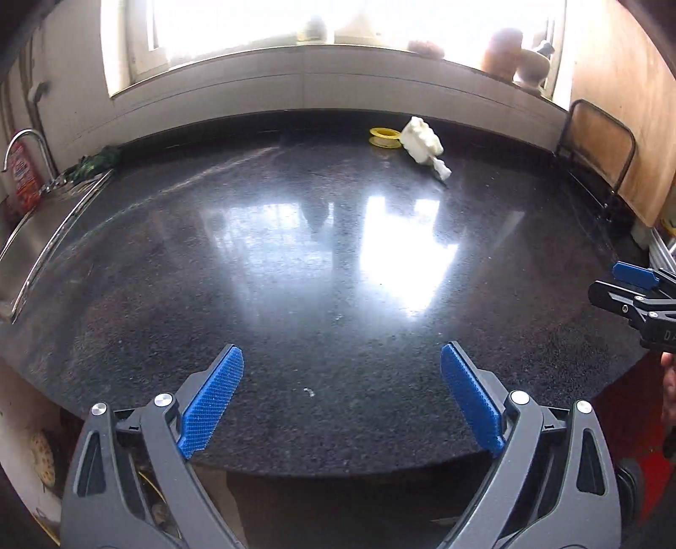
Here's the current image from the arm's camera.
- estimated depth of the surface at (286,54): 13.2 inches
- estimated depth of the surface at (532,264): 9.1 inches
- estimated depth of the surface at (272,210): 10.4 inches
